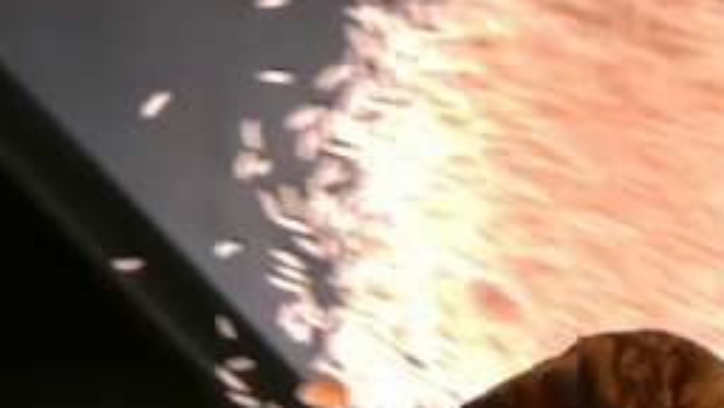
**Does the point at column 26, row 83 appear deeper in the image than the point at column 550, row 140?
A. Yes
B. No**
A

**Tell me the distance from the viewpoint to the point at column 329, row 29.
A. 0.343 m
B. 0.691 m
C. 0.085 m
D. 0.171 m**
D

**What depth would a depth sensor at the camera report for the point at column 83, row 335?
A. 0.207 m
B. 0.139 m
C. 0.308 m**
A

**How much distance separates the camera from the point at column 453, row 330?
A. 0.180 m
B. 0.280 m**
A

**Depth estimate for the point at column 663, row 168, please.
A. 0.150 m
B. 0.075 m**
A

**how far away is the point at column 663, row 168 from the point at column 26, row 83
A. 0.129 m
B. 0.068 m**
A

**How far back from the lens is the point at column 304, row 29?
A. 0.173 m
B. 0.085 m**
A

